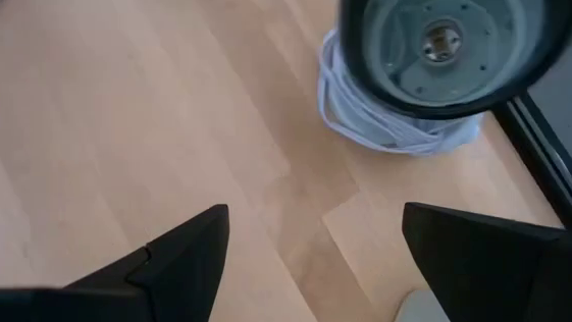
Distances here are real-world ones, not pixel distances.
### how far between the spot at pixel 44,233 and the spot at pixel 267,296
0.167 m

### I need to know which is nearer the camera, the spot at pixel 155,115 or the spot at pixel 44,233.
the spot at pixel 44,233

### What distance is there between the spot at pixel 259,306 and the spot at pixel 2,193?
0.201 m

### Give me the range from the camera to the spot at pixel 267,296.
0.260 m

